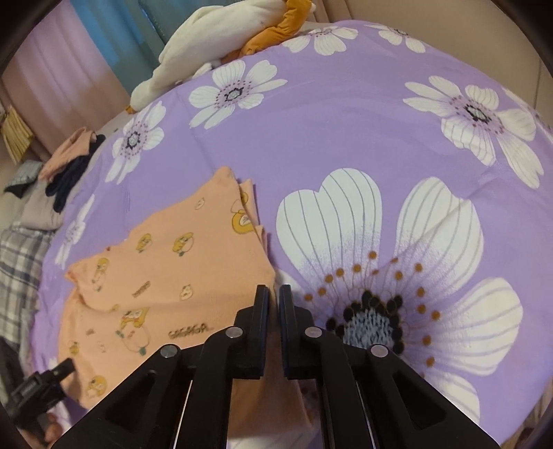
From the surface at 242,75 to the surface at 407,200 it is 48.4 cm.
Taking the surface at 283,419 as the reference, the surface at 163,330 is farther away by 4.5 cm.
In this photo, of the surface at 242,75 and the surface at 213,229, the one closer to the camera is the surface at 213,229.
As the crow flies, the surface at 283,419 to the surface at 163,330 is 10.3 cm.
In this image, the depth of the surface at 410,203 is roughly 13.7 cm.
